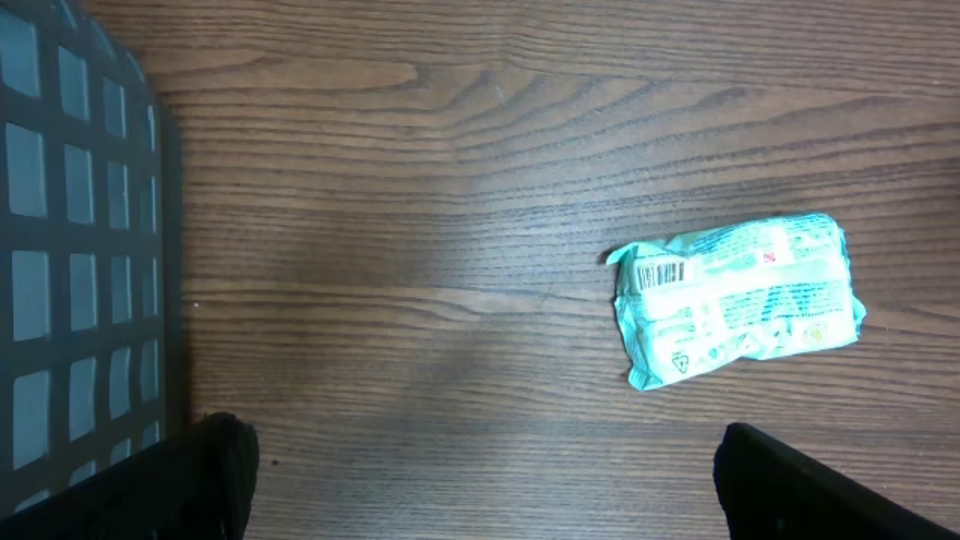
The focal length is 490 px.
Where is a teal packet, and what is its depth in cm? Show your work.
Location: (735, 291)
Opposite edges: (619, 321), (849, 269)
Apparent span = √((849 − 619)² + (321 − 269)²) = 236 px
True span ≈ 12.0 cm
Distance from the camera = focal length × true span ÷ apparent span = 490 × 12.0 ÷ 236 = 24.9 cm
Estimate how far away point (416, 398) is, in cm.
26.6
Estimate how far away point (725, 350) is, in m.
0.251
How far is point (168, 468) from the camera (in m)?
0.074
